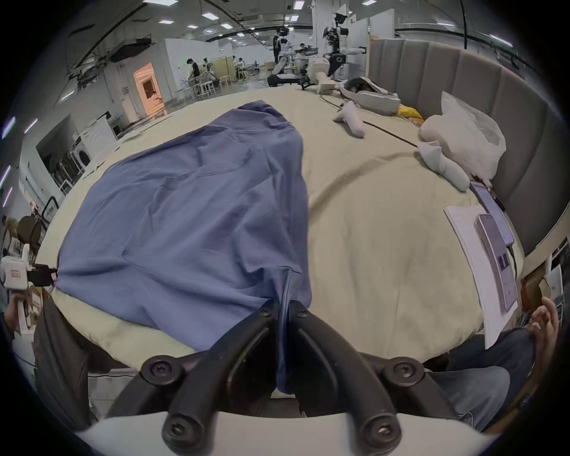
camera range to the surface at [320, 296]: 129 mm
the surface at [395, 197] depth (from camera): 189 mm
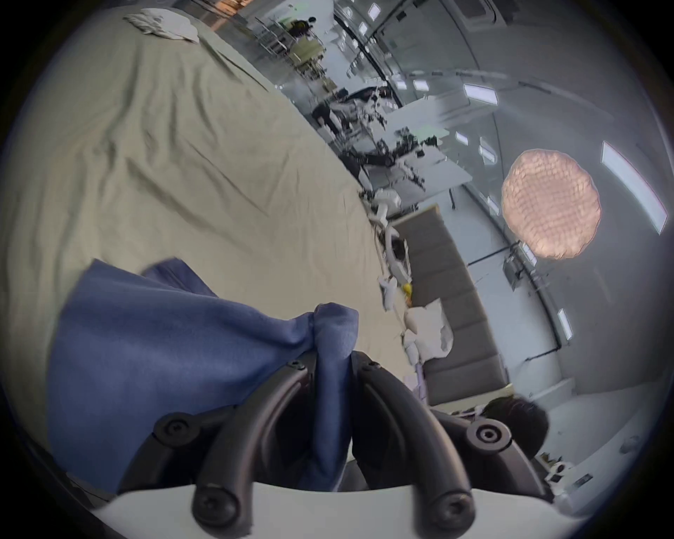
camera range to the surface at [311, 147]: 621 mm
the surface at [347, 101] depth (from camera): 3003 mm
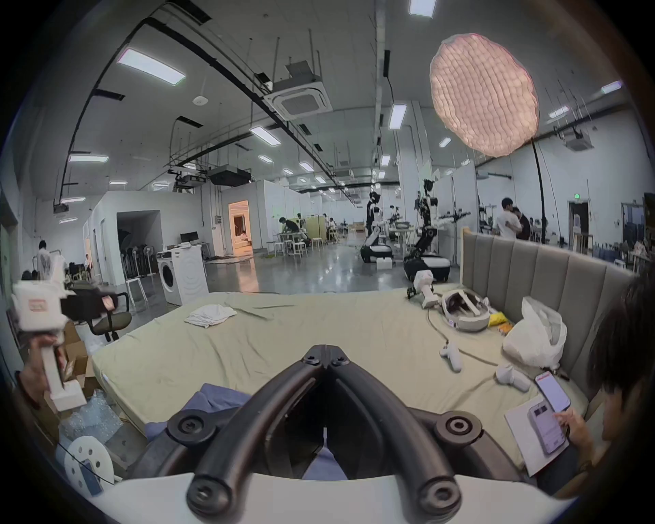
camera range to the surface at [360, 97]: 4658 mm
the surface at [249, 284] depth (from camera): 3501 mm
